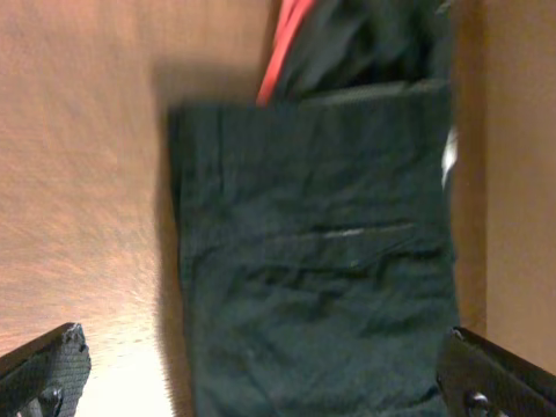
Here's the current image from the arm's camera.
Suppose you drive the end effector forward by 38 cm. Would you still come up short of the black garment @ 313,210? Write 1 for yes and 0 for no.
0
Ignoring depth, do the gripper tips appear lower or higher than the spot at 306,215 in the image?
lower
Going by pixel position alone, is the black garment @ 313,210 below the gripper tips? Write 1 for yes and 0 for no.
0
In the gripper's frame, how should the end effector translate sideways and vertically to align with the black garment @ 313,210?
3.8 cm right, 4.9 cm down
